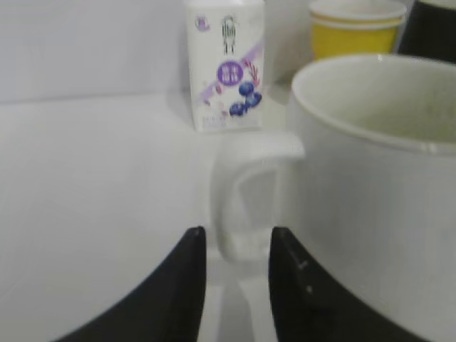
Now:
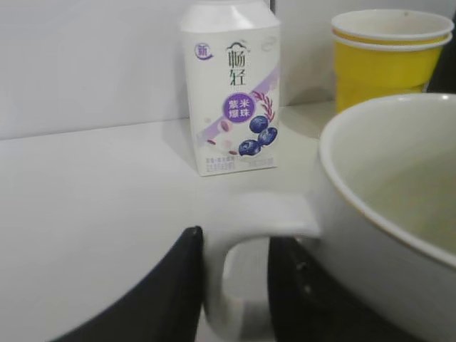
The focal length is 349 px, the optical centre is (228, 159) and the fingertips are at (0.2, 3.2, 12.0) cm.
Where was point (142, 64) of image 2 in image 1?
[151, 40]
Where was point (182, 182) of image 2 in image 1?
[182, 136]
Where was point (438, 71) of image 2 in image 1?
[394, 49]
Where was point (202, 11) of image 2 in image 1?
out of view
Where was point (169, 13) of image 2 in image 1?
out of view
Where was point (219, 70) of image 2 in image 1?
[215, 41]
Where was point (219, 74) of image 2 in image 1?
[214, 44]
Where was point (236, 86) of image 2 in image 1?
[228, 55]
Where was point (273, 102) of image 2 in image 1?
[258, 71]
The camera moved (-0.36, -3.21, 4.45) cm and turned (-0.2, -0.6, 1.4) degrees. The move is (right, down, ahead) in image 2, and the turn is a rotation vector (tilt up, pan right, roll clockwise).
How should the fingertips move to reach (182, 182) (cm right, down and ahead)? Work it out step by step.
In image 1: (182, 136)
Lens distortion: small
Corrected for the turn = (182, 136) rotated by (0.2, 0.6, -1.4) degrees = (185, 136)
Shift in y = 136 − 182 = -46 px
Pixels from centre = 136 − 159 = -23 px
Depth = (focal length × move down − pixels from centre × move ahead) / shift = (349 × (-3.21) − (-23) × 4.45) / (-46) = (-1120.29 − (-102.35)) / (-46) = -1017.94 / (-46) = 22.1 cm
Right of the camera = (x − centre x) × depth / focal length = (182 − 228) × 22.1 / 349 = -2.9 cm
Down from the camera = (y − centre y) × depth / focal length = (182 − 159) × 22.1 / 349 = 1.5 cm
Offset = (right, down, depth) − fingertips = (-2.9, 1.5, 22.1) − (0.2, 3.2, 12.0) = (-3.1, -1.7, 10.1) cm
Between the fingers? no
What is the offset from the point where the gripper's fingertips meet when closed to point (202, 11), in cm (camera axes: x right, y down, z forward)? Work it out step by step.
In image 1: out of view, so can't triangulate
Depth ≈ 18.9 cm
Right of the camera = (x − centre x) × depth / focal length = (202 − 228) × 18.9 / 349 = -1.4 cm
Down from the camera = (y − centre y) × depth / focal length = (11 − 159) × 18.9 / 349 = -8.0 cm
Offset = (right, down, depth) − fingertips = (-1.4, -8.0, 18.9) − (0.2, 3.2, 12.0) = (-1.6, -11.2, 6.9) cm
Between the fingers? no
